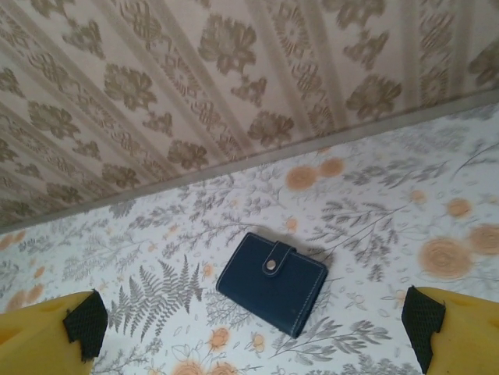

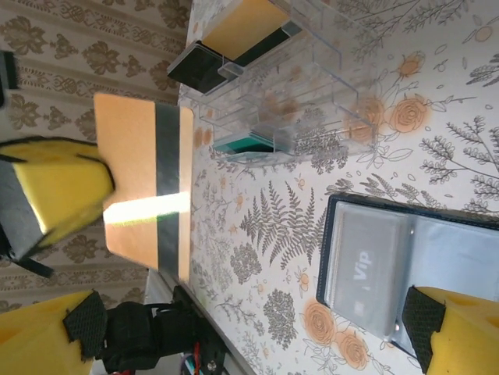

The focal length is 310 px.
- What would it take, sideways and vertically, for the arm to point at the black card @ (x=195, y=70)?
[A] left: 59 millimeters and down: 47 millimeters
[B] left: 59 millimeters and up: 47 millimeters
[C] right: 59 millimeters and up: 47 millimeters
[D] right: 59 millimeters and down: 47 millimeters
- [B]
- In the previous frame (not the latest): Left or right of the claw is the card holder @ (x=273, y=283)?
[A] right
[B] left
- [A]
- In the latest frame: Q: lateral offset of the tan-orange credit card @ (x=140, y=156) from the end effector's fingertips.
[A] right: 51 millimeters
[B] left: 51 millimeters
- [B]
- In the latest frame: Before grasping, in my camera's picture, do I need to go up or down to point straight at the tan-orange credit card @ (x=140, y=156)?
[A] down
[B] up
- [B]
